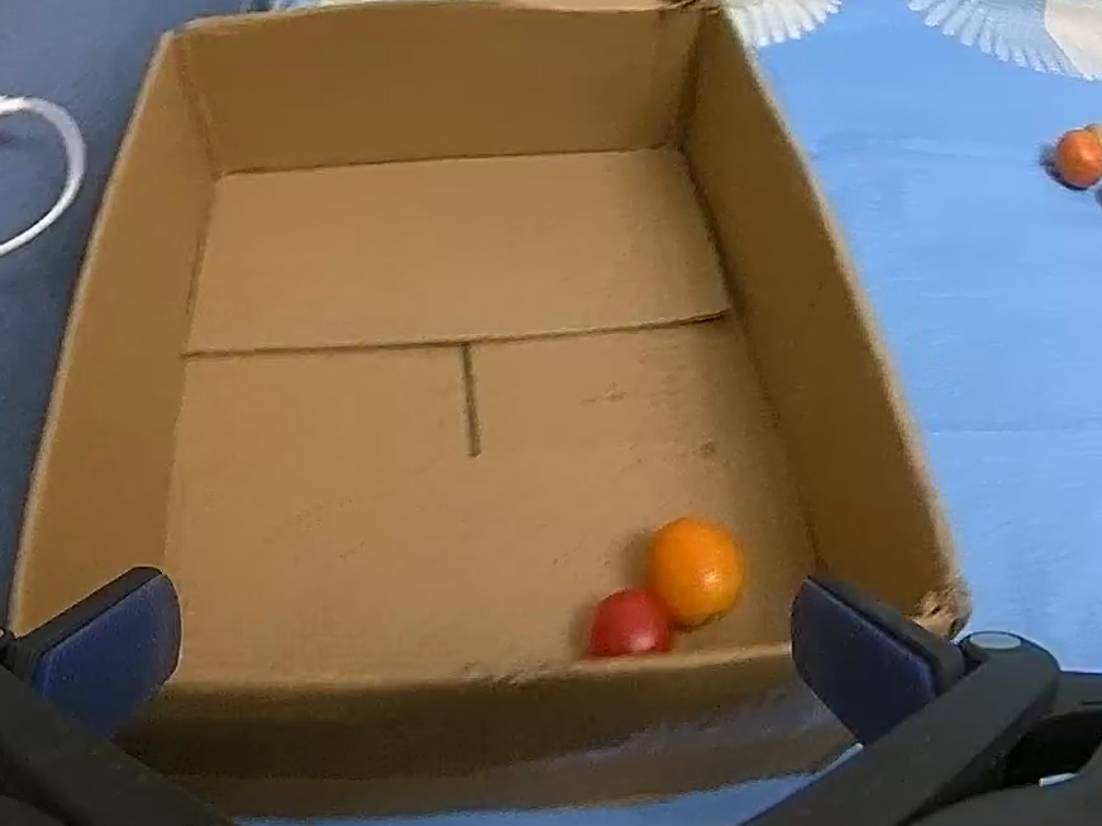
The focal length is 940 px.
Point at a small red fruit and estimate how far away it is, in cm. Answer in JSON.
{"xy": [631, 624], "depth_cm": 32.4}
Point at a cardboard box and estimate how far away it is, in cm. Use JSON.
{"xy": [378, 115], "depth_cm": 49.8}
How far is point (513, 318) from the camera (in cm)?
45.4
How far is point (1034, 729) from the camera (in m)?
0.079
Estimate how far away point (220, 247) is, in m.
0.482
